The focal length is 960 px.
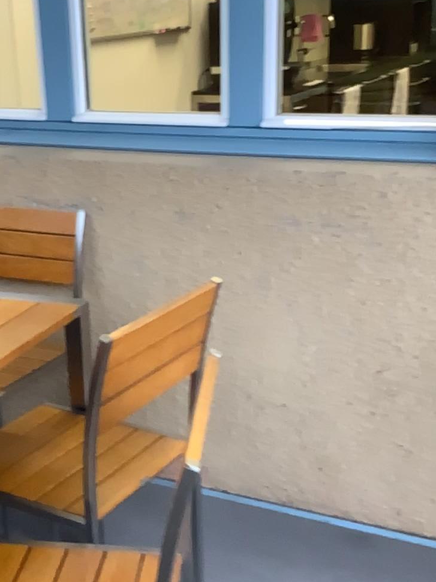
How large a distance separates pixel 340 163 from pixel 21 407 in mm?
1338

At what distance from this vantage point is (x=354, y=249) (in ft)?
8.33

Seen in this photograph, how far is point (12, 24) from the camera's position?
156 inches

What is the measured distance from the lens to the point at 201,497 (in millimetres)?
2911

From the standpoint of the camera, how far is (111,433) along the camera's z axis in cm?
211

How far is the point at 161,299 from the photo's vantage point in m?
2.84

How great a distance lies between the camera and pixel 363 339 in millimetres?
2592

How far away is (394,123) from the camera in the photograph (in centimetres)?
263

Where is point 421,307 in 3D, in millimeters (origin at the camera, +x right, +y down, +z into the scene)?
(514, 45, 2499)

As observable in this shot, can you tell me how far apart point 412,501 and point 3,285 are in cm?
137

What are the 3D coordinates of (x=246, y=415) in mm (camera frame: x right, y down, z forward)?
(83, 366, 2823)

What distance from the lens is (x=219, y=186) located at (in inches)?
105

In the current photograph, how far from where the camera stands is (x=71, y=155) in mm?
2857

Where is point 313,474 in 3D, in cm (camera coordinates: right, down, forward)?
(28, 53, 278)
